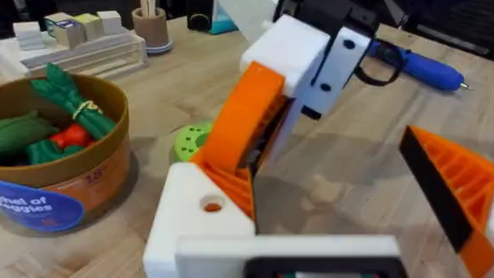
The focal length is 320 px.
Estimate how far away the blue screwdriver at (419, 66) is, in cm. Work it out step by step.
Actual size ≈ 4.1 cm
Edge pixels: (415, 77), (424, 57)
Size in the image = √((424 - 415)² + (77 - 57)²) = 22 px
Distance = focal length × actual size / size in the image = 320 × 4.1 / 22 = 59.6 cm
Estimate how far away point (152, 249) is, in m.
0.092
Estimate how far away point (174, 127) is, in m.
0.436
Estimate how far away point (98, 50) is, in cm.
49.7
